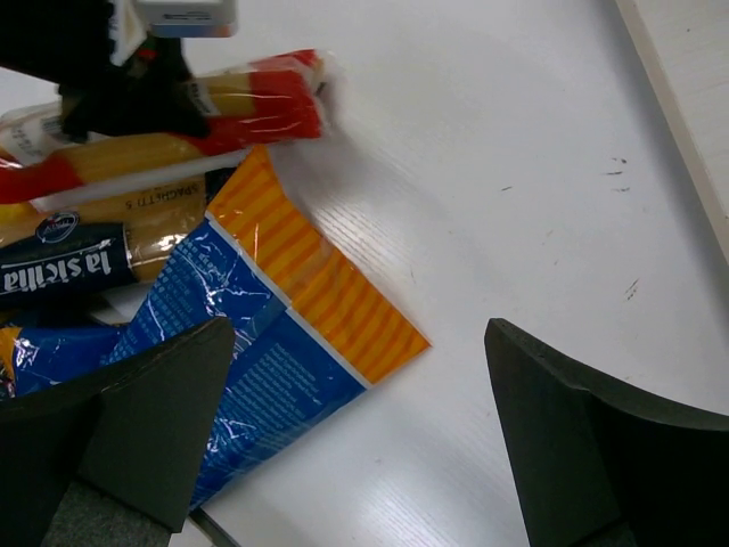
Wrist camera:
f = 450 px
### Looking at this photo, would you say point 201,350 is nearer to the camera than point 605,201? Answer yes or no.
Yes.

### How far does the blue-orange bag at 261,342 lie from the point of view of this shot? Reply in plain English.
11.0 inches or so.

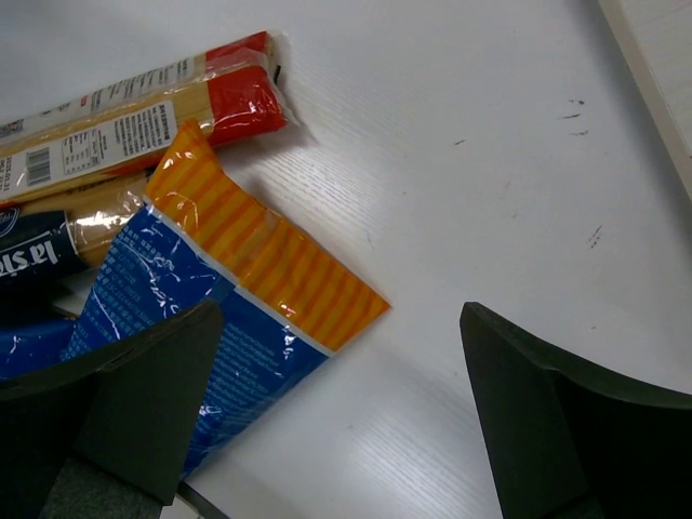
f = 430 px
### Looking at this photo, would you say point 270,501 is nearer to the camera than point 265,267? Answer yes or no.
No.

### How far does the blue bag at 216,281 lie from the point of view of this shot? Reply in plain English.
10.2 inches or so.

